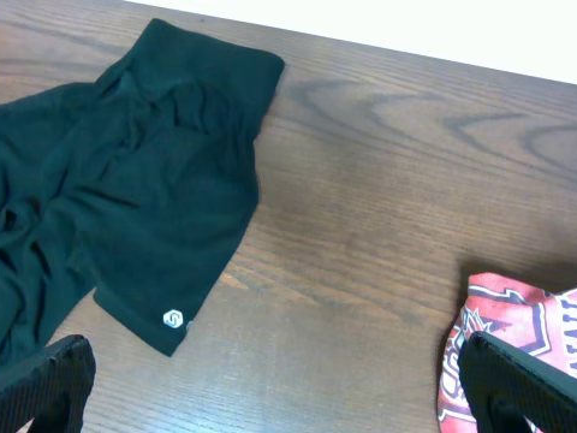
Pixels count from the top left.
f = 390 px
Distance from the end of the fingers to the small white logo at (172,318), please.
A. 0.32 m
B. 0.62 m
-> A. 0.32 m
sideways offset the T-shirt at (95,173) vs gripper
A. 0.20 m right
B. 0.20 m left
-> B. 0.20 m left
Question for the scene: gripper goes 0.4 m ahead in its facing direction — is the red cloth at (557,326) still beyond it?
A. Yes
B. No
-> B. No
Approach-axis distance from fingertips to the T-shirt at (95,173), please.
A. 0.82 m
B. 0.53 m
C. 1.29 m
D. 0.34 m
-> D. 0.34 m
